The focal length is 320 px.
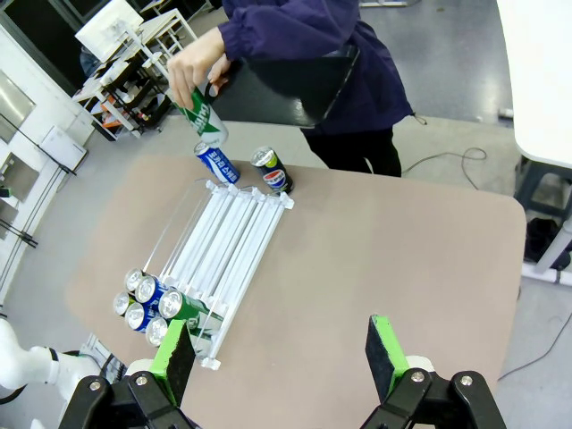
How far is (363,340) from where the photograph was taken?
0.501m

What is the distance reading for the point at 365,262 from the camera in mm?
566

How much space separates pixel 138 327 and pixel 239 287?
21.3 cm

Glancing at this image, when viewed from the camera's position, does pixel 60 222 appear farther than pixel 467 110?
Yes

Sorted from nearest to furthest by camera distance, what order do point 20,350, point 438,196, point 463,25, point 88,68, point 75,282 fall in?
point 438,196, point 20,350, point 75,282, point 463,25, point 88,68

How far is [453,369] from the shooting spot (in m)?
0.419

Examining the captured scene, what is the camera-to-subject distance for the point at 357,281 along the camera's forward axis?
55.4cm

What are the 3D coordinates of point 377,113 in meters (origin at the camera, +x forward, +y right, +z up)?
(0.781, 0.232, 0.282)

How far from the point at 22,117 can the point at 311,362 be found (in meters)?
4.441

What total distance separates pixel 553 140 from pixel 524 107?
0.376 ft

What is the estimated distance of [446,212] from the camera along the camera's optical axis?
546 millimetres

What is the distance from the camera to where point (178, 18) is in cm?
279.3

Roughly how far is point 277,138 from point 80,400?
2190mm

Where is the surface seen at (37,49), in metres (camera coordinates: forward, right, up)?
(2.815, -3.188, 2.221)

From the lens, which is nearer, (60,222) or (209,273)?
(209,273)

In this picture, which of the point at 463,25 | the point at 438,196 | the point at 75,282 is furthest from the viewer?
the point at 463,25

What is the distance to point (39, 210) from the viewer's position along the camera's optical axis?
11.265 feet

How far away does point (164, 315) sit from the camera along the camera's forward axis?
0.507 meters

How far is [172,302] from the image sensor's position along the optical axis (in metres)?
0.512

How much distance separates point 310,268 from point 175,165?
577 mm

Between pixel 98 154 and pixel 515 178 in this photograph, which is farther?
pixel 98 154

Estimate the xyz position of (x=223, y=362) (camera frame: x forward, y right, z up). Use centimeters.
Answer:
(57.8, -12.1, -26.7)

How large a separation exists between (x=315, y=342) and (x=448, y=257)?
269 mm
